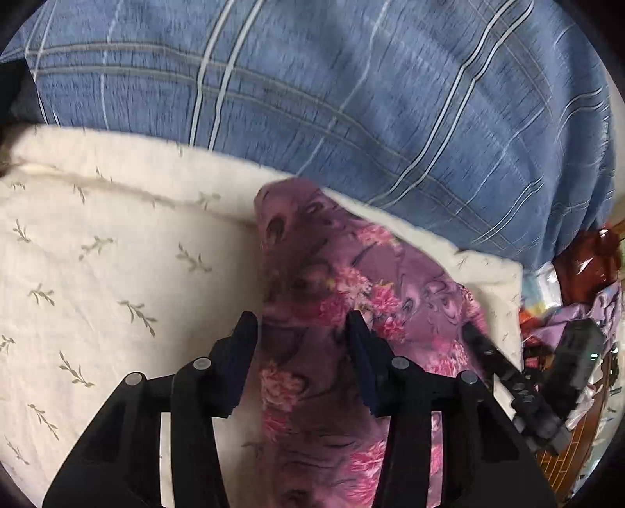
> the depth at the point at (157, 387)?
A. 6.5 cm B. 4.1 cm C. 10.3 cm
A. 6.5 cm
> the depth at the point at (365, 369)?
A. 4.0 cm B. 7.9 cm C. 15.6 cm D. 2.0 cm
B. 7.9 cm
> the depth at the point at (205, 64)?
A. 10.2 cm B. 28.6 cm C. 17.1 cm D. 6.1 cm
A. 10.2 cm
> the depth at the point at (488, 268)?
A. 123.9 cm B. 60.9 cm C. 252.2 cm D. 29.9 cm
D. 29.9 cm
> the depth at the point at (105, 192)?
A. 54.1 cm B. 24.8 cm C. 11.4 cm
C. 11.4 cm
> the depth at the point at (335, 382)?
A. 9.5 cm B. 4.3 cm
A. 9.5 cm
